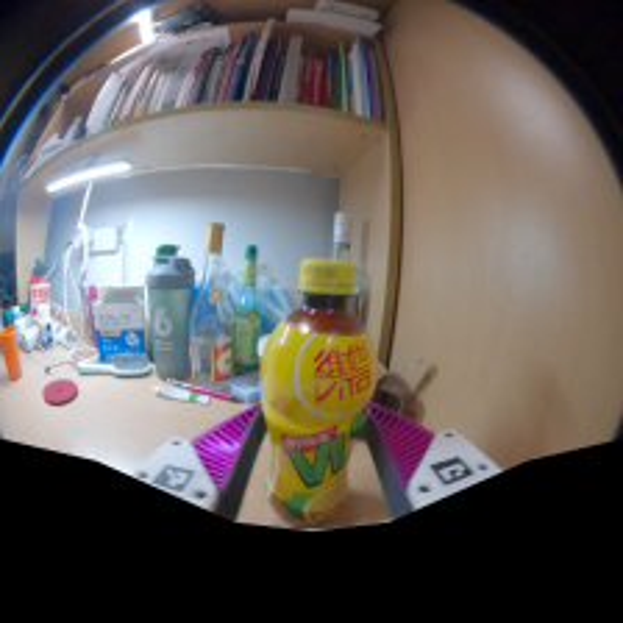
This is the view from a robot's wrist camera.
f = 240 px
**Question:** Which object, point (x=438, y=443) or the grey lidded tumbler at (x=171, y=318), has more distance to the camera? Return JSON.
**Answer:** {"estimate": "grey lidded tumbler at (x=171, y=318)"}

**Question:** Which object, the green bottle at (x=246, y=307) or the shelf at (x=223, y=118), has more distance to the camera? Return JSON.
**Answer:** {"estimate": "green bottle"}

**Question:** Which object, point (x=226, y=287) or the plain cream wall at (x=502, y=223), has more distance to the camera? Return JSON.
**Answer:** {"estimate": "point (x=226, y=287)"}

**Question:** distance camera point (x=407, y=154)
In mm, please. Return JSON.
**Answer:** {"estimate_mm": 313}

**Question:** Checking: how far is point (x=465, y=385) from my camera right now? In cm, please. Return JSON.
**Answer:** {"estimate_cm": 20.6}

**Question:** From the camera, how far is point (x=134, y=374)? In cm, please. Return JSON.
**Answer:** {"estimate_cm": 34.9}

